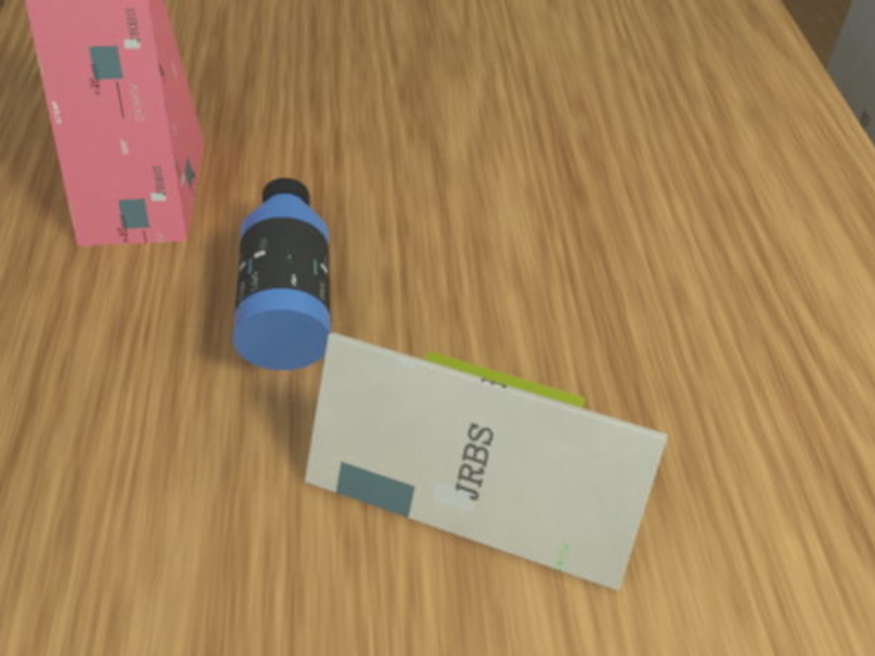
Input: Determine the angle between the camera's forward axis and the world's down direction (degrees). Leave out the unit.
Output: 40
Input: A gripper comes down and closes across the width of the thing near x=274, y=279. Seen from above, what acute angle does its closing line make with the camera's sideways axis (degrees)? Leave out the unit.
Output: 4
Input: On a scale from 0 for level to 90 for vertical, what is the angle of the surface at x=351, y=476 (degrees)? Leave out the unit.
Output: 56
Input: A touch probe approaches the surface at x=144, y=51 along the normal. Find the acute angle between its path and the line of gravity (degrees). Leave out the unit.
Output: 61
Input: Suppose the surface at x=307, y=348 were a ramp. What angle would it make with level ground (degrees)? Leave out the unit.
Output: 90
